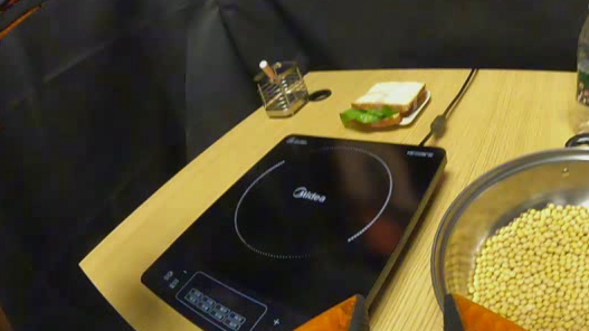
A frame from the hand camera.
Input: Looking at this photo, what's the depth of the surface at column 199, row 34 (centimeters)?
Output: The distance between the lens and the surface at column 199, row 34 is 90.6 centimeters.
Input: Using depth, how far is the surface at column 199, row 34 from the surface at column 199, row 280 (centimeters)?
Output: The distance from the surface at column 199, row 34 to the surface at column 199, row 280 is 80.2 centimeters.
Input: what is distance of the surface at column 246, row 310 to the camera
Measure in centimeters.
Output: Measured from the camera, the surface at column 246, row 310 is 27.4 centimeters away.
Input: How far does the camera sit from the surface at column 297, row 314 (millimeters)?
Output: From the viewpoint of this photo, the surface at column 297, row 314 is 257 millimeters away.
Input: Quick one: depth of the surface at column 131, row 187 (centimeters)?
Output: The camera sees the surface at column 131, row 187 at a depth of 95.1 centimeters.
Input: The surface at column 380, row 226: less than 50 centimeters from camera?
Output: Yes
